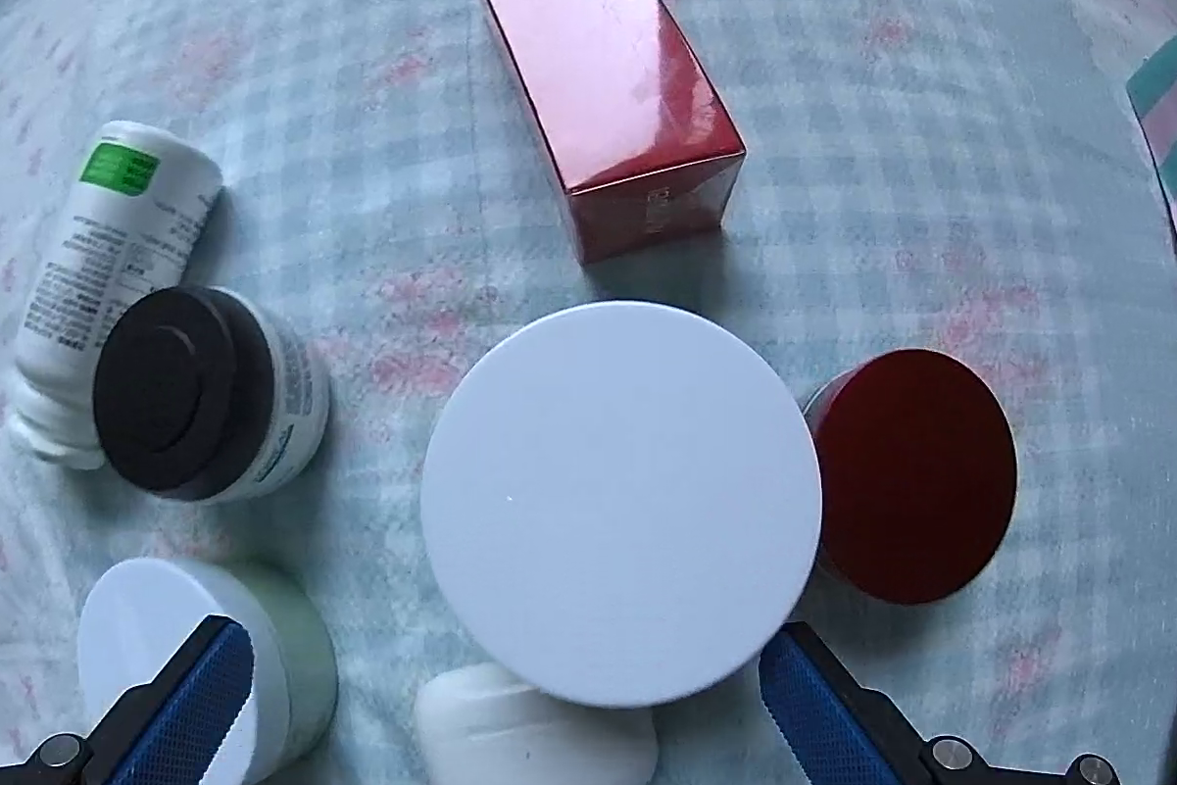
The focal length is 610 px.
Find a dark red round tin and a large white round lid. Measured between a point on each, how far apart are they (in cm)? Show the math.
Dark red round tin: pixel (914, 471), depth: about 10.3 cm
Large white round lid: pixel (618, 501), depth: about 9.2 cm
Difference across the image: about 6.6 cm
Depth difference = 10.3 - 9.2 = 1.1 cm
Straight-line distance = sqrt(difference across the image^2 + depth difference^2) = sqrt(6.6^2 + 1.1^2) = 6.7 cm
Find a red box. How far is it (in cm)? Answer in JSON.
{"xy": [603, 73], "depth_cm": 11.6}
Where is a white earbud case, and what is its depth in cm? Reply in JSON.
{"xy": [532, 749], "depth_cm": 13.3}
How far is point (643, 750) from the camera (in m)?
0.130
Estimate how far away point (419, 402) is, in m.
0.161
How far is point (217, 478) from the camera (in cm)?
12.7
